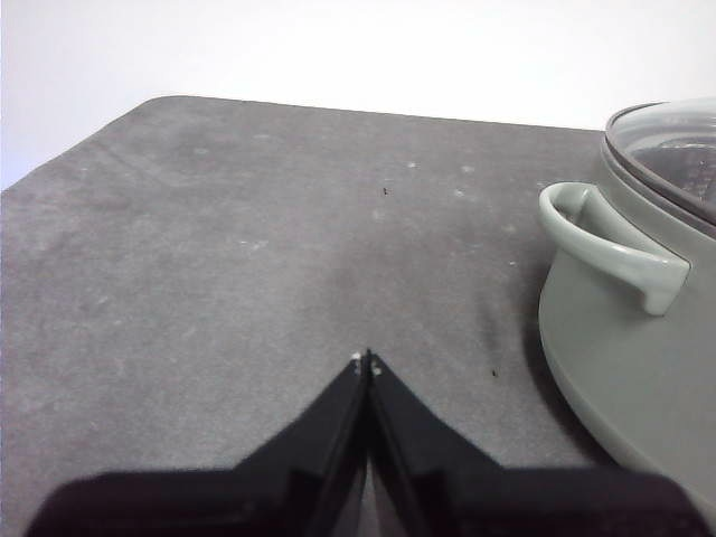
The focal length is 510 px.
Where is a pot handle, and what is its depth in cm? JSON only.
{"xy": [642, 263], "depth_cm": 19.1}
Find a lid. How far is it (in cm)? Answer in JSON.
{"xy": [679, 172], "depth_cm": 30.4}
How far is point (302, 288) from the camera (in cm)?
36.8
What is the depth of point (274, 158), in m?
0.573
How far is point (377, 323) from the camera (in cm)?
33.9
